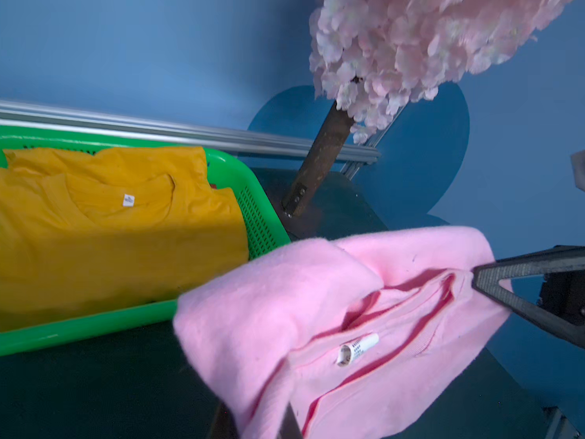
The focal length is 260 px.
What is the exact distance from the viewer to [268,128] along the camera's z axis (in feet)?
2.08

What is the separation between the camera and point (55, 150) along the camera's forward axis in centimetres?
30.1

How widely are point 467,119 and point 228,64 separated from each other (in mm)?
532

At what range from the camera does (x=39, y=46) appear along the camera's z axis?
0.32 meters

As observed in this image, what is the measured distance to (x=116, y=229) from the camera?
30.9 cm

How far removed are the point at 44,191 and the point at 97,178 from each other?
0.06 meters

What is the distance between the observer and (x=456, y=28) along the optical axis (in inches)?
11.35

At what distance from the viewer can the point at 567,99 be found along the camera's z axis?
1.728 ft

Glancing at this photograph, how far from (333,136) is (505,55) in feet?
0.70

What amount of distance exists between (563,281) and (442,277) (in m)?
0.09

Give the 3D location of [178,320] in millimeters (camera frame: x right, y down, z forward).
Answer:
(-39, 33, 85)

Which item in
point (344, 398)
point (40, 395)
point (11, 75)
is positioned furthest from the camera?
point (11, 75)

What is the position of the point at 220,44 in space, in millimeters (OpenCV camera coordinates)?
(-124, -279, 448)

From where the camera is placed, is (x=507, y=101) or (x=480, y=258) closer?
(x=480, y=258)

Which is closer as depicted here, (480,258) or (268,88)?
(480,258)

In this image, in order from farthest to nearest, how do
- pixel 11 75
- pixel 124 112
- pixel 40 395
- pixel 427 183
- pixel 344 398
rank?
pixel 427 183 > pixel 124 112 > pixel 11 75 > pixel 40 395 > pixel 344 398

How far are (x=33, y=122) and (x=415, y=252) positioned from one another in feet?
1.61

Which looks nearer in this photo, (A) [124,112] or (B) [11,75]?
(B) [11,75]

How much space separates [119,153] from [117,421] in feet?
0.97

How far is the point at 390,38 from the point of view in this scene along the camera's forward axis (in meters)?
0.31

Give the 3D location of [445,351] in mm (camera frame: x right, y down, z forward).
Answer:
(121, 99, 224)

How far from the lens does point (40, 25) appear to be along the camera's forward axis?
0.31 m

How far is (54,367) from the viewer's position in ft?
0.75
